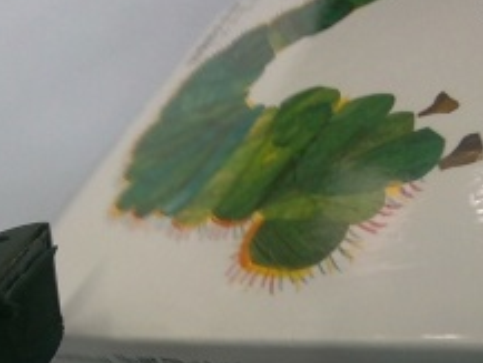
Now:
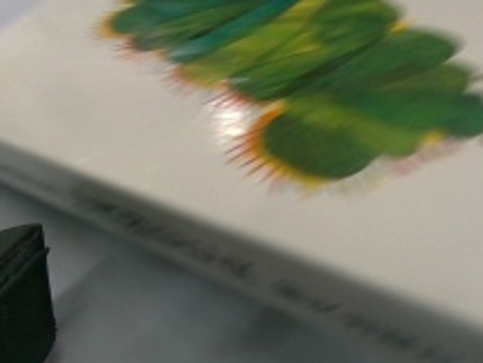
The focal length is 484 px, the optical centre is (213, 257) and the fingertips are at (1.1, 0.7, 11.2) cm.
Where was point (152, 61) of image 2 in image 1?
[154, 221]
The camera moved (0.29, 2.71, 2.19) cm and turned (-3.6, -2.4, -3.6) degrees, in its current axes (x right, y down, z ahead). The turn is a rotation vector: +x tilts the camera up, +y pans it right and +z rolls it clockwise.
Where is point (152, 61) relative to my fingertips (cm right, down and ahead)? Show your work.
Same point in image 1: (154, 221)
Lens distortion: small
Corrected for the turn = (154, 221) rotated by (3.6, 2.4, 3.6) degrees = (177, 187)
Parallax in y = 187 − 61 = 126 px
Pixels from centre = 187 − 257 = -70 px
Depth = (focal length × move down − pixels from centre × move ahead) ÷ parallax = (484 × 2.71 − (-70) × 2.19) ÷ 126 = (1311.64 − (-153.3)) ÷ 126 = 1464.94 ÷ 126 = 11.6 cm
Right of the camera = (x − centre x) × depth ÷ focal length = (152 − 213) × 11.6 ÷ 484 = -1.5 cm
Down from the camera = (y − centre y) × depth ÷ focal length = (61 − 257) × 11.6 ÷ 484 = -4.7 cm
Offset = (right, down, depth) − fingertips = (-1.5, -4.7, 11.6) − (1.1, 0.7, 11.2) = (-2.6, -5.4, 0.4) cm
If I closed now, would that point be between the fingertips? no
